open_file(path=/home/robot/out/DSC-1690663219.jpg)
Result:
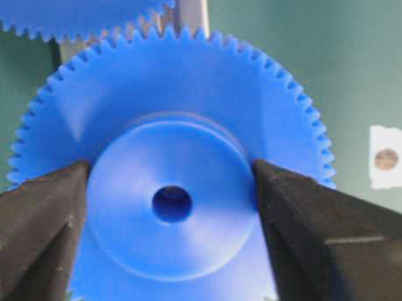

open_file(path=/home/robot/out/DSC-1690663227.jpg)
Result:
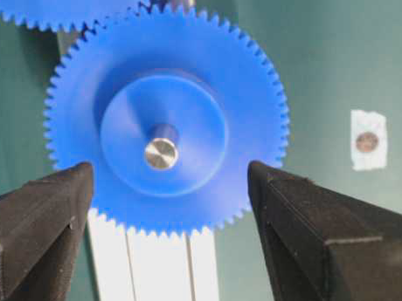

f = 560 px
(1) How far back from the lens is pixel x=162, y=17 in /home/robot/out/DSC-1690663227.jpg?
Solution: 21.7cm.
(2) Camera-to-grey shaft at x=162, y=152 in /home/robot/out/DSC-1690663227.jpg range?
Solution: 20.7cm.
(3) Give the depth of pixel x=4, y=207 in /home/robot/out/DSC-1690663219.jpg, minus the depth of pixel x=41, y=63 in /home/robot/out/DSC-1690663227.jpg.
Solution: -16.0cm.
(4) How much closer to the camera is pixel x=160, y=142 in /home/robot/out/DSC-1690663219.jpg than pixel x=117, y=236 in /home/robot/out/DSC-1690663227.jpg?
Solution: 14.2cm.
